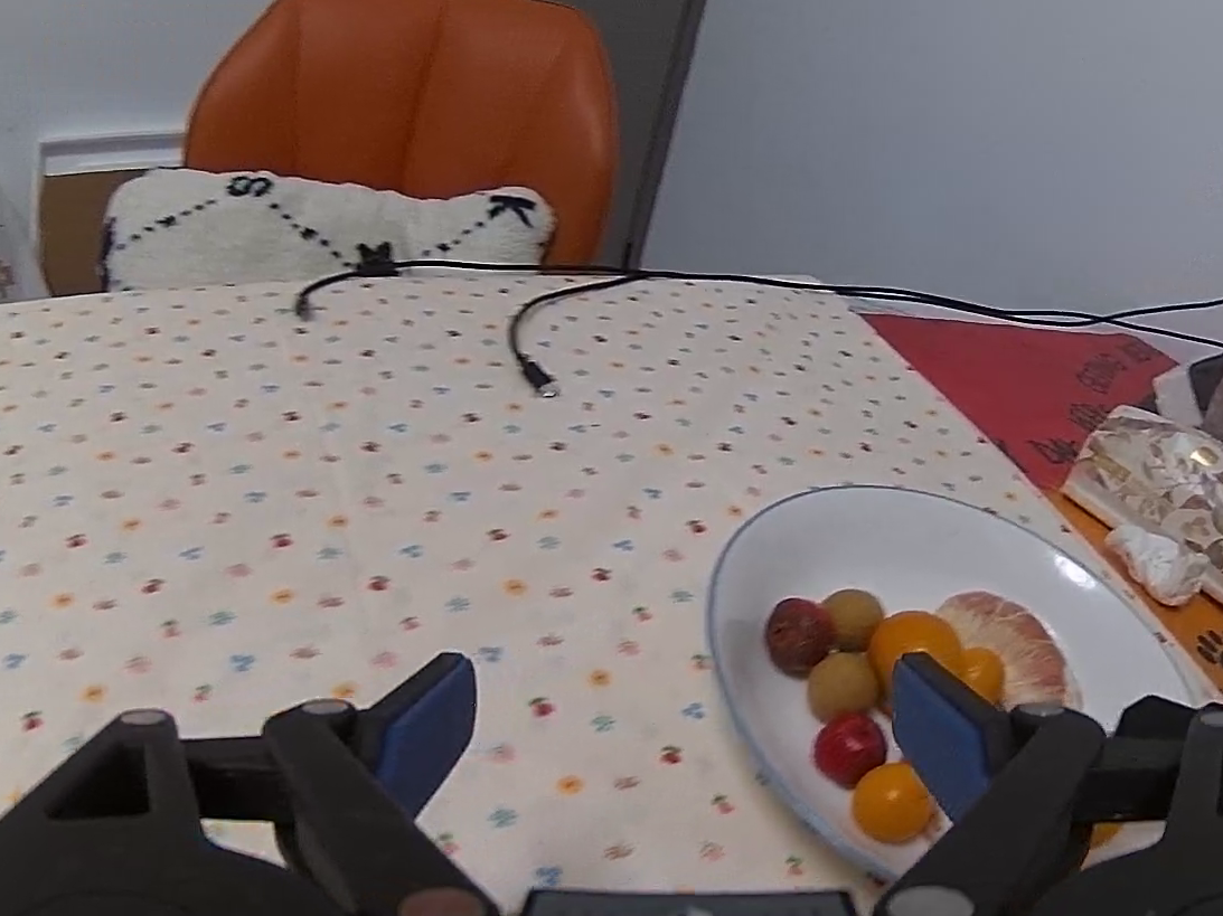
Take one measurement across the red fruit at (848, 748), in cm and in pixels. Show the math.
Actual size ≈ 2.4 cm
Edges: (820, 771), (878, 724)
Size in pixels = sqrt((878 - 820)^2 + (771 - 724)^2) = 75 px
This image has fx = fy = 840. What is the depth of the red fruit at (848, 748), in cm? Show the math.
Distance = focal length * actual size / size in pixels = 840 * 2.4 / 75 = 26.9 cm
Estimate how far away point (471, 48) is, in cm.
80.5
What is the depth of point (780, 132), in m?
1.46
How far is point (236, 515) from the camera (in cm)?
30.1
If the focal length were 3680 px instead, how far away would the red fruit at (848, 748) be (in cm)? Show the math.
Distance = focal length * actual size / size in pixels = 3680 * 2.4 / 75 = 117.8 cm
